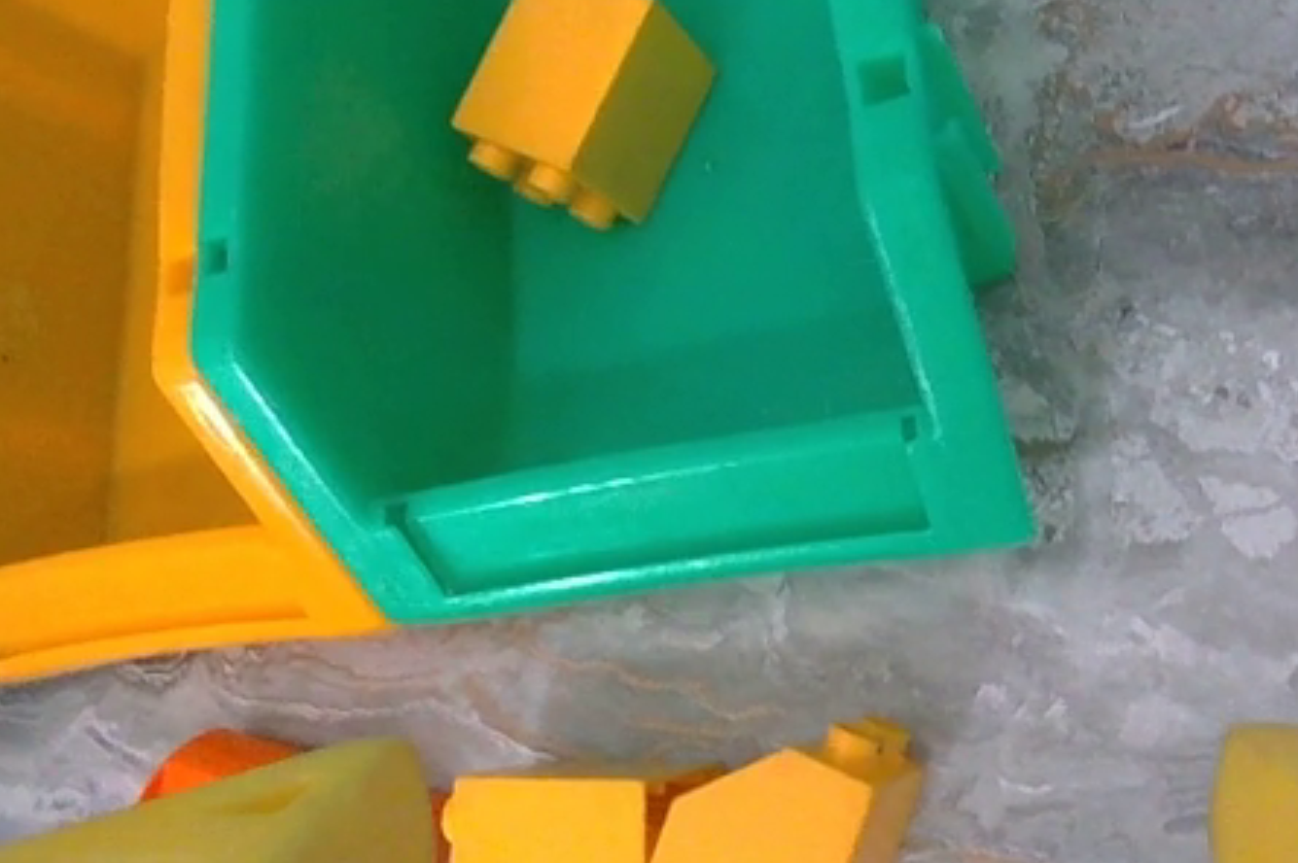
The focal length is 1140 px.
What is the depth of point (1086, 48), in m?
0.22
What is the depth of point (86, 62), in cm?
29.9
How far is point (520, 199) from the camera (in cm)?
25.8
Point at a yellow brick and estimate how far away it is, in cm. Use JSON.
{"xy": [581, 88], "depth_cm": 22.1}
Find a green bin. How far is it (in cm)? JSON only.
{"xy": [660, 502], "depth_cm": 18.7}
